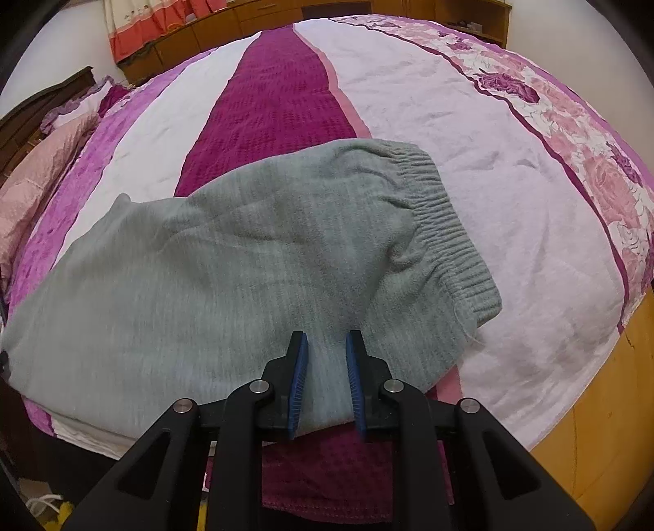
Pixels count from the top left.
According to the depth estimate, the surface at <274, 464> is 4.0 in from the camera.
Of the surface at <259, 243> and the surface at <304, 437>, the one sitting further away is the surface at <259, 243>.
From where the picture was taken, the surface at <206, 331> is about 4.9 in away.
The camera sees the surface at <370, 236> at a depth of 4.6 in.
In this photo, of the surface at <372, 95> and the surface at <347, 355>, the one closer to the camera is the surface at <347, 355>.
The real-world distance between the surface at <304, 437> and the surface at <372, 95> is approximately 12.0 in.
